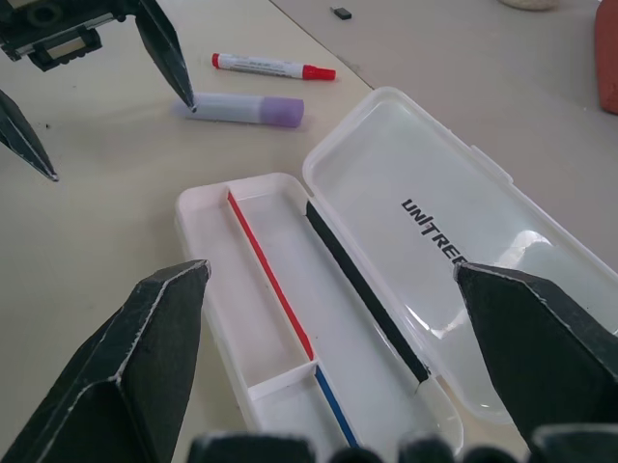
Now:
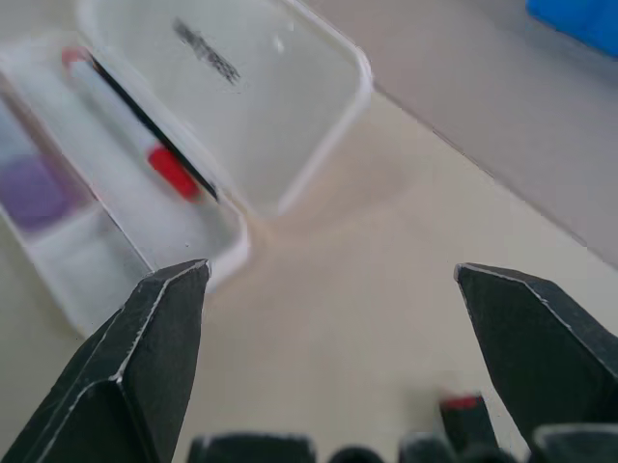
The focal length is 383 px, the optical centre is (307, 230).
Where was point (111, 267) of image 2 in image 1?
[322, 435]
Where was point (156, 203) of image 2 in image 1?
[366, 370]
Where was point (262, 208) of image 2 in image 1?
[477, 407]
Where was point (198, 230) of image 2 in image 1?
[407, 412]
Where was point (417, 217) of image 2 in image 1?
out of view
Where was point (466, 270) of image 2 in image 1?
on the gripper
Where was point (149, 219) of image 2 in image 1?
[358, 388]
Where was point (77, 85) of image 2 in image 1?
[294, 228]
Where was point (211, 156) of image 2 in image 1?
[425, 334]
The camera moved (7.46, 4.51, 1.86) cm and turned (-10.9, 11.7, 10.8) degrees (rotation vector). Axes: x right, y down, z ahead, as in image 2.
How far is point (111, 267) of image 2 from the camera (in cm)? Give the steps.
Same point in image 1: (322, 435)
Lens distortion: small
With the camera's turn undone = (322, 435) rotated by (10.9, -11.7, -10.8) degrees = (274, 351)
Parallax in x = 274 - 111 = 163 px
Pixels from centre = 274 - 307 = -33 px
Depth = (focal length × move right - pixels from centre × move ahead) / parallax = (383 × 7.46 - (-33) × 1.86) / 163 = (2857.18 - (-61.38)) / 163 = 2918.56 / 163 = 17.9 cm
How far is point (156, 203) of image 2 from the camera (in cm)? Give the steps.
Same point in image 1: (366, 370)
Lens distortion: small
With the camera's turn undone = (366, 370) rotated by (10.9, -11.7, -10.8) degrees = (304, 285)
Parallax in x = 304 - 156 = 148 px
Pixels from centre = 304 - 307 = -3 px
Depth = (focal length × move right - pixels from centre × move ahead) / parallax = (383 × 7.46 - (-3) × 1.86) / 148 = (2857.18 - (-5.58)) / 148 = 2862.76 / 148 = 19.3 cm
